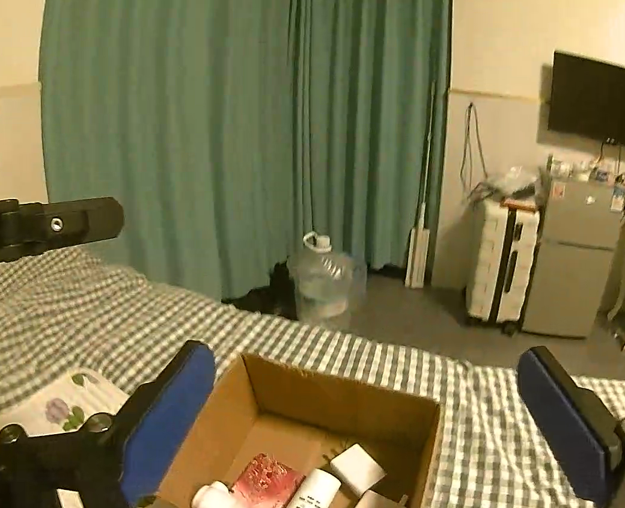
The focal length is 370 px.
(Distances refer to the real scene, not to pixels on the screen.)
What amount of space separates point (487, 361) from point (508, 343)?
193 mm

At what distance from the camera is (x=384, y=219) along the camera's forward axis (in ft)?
7.185

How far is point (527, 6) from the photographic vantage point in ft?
4.534

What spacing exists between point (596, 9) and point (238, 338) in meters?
2.212

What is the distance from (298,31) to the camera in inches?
75.80

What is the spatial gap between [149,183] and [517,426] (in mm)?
1357

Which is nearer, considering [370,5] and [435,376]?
[435,376]

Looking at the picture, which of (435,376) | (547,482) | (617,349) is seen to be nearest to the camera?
(547,482)

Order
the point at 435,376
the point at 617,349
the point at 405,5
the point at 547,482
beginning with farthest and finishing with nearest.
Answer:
the point at 405,5 → the point at 617,349 → the point at 435,376 → the point at 547,482

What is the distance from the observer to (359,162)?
212.9cm

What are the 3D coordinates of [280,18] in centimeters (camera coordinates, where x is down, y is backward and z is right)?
(-131.2, -179.0, -22.7)

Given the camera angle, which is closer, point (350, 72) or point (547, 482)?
point (547, 482)

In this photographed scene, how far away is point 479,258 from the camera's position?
1.567 m

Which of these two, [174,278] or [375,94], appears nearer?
[174,278]

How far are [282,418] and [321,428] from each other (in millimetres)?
51

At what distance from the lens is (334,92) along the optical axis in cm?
204.6

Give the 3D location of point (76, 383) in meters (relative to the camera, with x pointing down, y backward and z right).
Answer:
(0.191, -0.448, -0.358)

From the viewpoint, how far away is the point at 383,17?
1754 millimetres

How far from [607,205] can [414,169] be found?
1.089 metres

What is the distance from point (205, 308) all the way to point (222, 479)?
34.4cm

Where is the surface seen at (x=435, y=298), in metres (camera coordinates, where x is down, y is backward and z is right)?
(0.260, -2.037, 0.703)

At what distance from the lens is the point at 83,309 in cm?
61.1

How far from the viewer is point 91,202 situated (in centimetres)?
13.8
